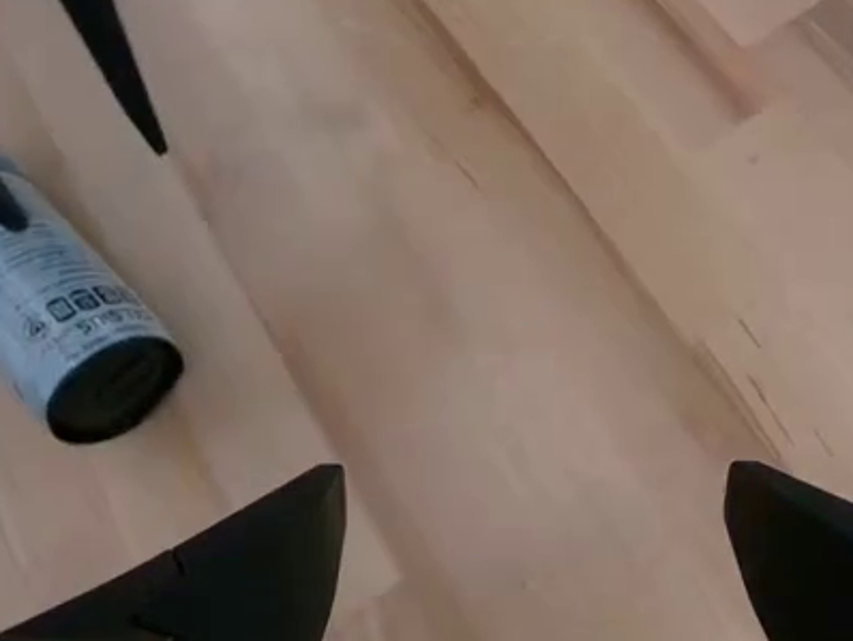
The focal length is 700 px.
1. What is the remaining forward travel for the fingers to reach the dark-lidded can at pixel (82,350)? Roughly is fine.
Roughly 134 mm ahead of the tips.
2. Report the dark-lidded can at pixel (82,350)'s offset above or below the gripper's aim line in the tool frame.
Move 24 mm down.
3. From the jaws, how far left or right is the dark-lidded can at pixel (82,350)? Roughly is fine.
150 mm left, more or less.
